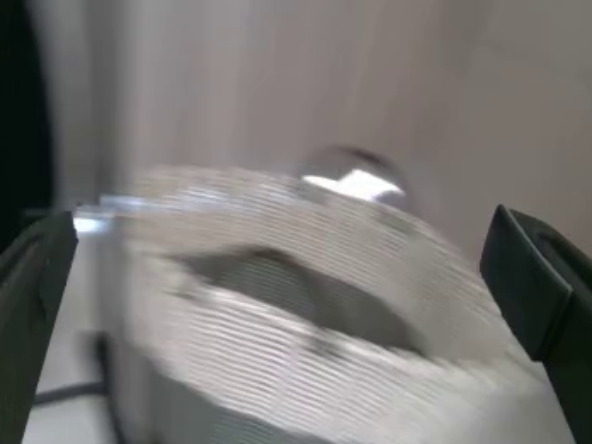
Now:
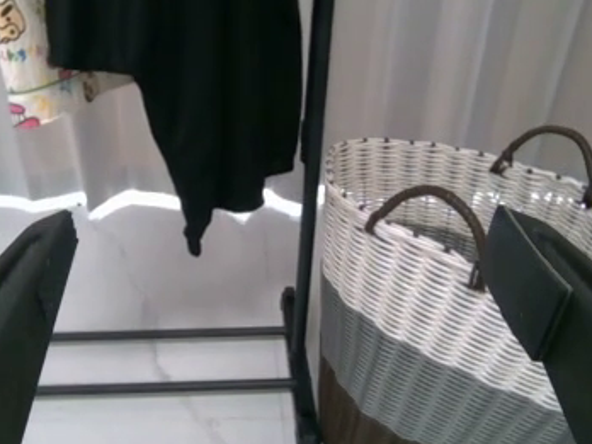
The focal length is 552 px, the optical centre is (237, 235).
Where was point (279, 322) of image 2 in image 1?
[91, 377]
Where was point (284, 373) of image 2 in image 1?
[101, 437]
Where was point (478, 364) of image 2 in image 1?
[324, 426]
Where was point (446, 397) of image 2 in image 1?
out of view
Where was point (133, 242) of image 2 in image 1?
out of view
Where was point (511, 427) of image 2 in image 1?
out of view
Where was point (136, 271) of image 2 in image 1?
out of view
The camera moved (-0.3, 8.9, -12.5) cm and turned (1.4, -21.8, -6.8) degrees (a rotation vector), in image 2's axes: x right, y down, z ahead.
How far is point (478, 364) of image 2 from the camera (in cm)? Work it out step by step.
Same point in image 1: (324, 426)
Lens distortion: small
Corrected for the turn = (324, 426) rotated by (-1.4, 21.8, 6.8) degrees = (537, 494)
Parallax in y = 494 − 364 = 130 px
Pixels from centre = 494 − 235 = 259 px
Depth = (focal length × move down − pixels from centre × move ahead) / parallax = (552 × 8.9 − 259 × (-12.5)) / 130 = (4912.8 − (-3237.5)) / 130 = 8150.3 / 130 = 62.7 cm
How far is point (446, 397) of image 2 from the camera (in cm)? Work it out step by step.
Same point in image 1: out of view, so can't triangulate
Estimated depth ≈ 67.5 cm
